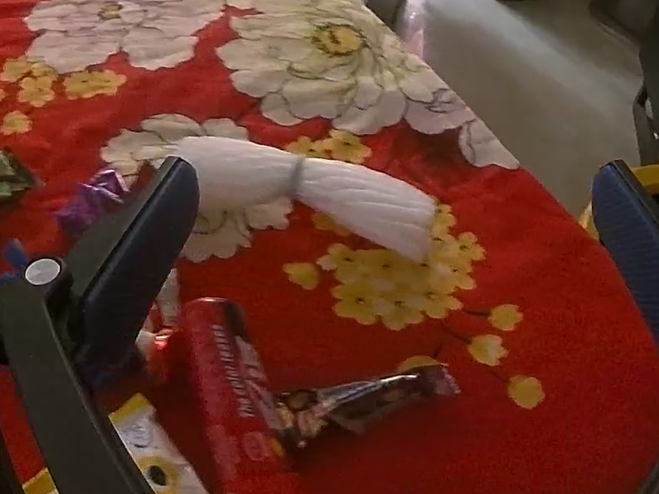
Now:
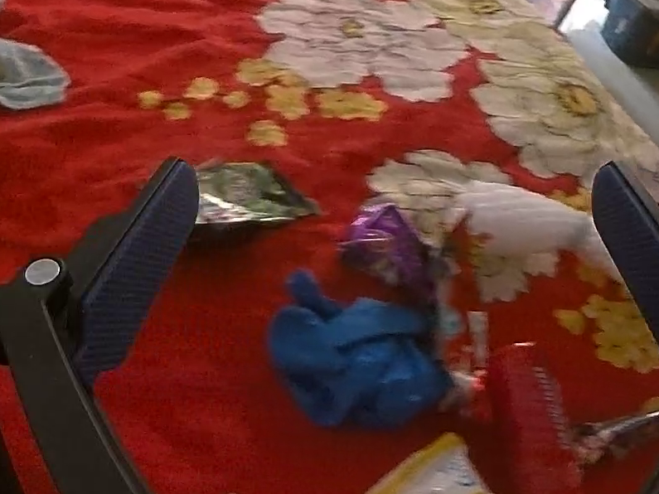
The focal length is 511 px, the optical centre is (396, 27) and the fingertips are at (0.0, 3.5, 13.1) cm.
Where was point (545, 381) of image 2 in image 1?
[223, 340]
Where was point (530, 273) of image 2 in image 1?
[256, 227]
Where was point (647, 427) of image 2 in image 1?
[386, 393]
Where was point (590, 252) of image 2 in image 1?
[311, 197]
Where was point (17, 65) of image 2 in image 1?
out of view
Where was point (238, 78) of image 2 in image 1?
[0, 77]
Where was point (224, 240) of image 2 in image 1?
out of view
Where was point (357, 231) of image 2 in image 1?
[74, 200]
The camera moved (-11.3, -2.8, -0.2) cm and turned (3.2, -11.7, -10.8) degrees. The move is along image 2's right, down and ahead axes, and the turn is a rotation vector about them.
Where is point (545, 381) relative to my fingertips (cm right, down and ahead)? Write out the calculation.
Match in image 1: (223, 340)
Lens distortion: too large to triangulate
Depth ≈ 16.2 cm
Right of the camera ≈ 6.0 cm
Down from the camera ≈ 14.2 cm
Offset = (right, down, depth) - fingertips = (6.0, 14.2, 16.2) - (0.0, 3.5, 13.1) = (6.0, 10.7, 3.1) cm
Would the fingertips close on that exact spot? no
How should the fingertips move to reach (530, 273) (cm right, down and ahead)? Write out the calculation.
Match in image 1: (256, 227)
Lens distortion: too large to triangulate
Depth ≈ 24.4 cm
Right of the camera ≈ 7.2 cm
Down from the camera ≈ 13.2 cm
Offset = (right, down, depth) - fingertips = (7.2, 13.2, 24.4) - (0.0, 3.5, 13.1) = (7.2, 9.7, 11.3) cm
Would the fingertips close on that exact spot? no
